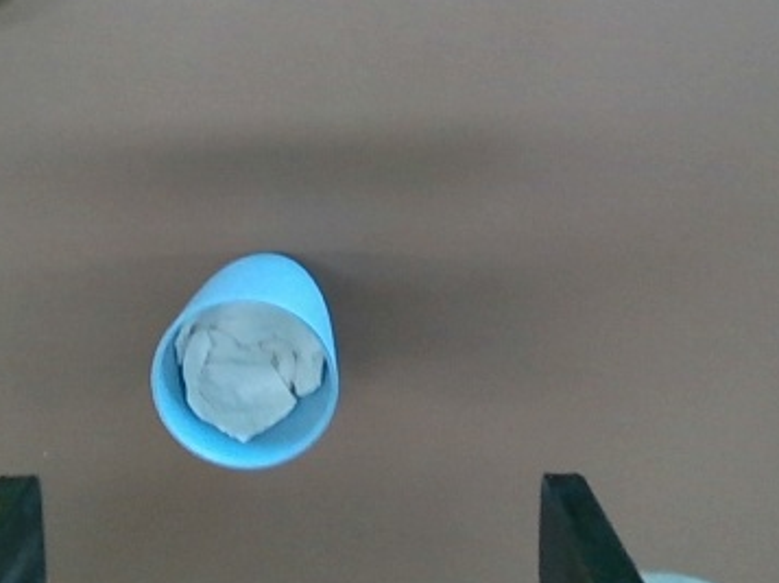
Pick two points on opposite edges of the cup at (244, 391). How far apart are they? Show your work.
Physical size ≈ 9.6 cm
Opposite edges: (244, 258), (244, 468)
Size in pixels = 468 − 258 = 210 px
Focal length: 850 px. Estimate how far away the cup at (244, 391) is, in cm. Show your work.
Distance from the camera = focal length × physical size / size in pixels = 850 × 9.6 / 210 = 38.9 cm
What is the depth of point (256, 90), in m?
0.433
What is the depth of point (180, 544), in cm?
48.4
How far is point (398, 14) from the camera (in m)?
0.425
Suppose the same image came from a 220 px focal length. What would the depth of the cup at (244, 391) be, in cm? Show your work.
Distance from the camera = focal length × physical size / size in pixels = 220 × 9.6 / 210 = 10.1 cm
